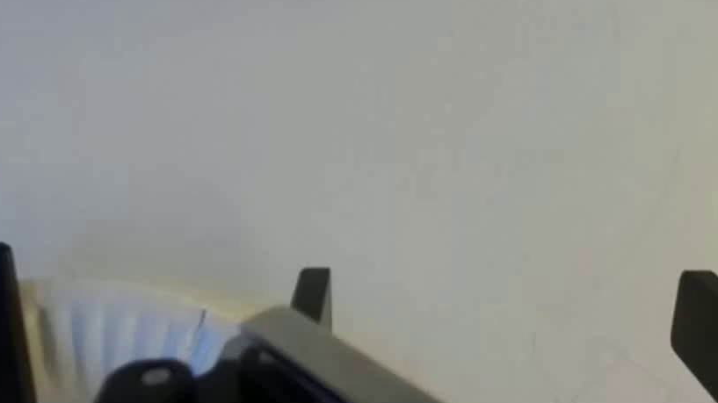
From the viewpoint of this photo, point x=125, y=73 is 0.201 metres away.
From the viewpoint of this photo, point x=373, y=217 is 0.209 metres away.
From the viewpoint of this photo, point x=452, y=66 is 0.211 metres away.
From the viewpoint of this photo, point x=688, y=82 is 0.218 metres away.
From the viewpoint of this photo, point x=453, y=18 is 0.211 metres away.
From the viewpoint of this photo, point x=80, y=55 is 0.200 metres away.
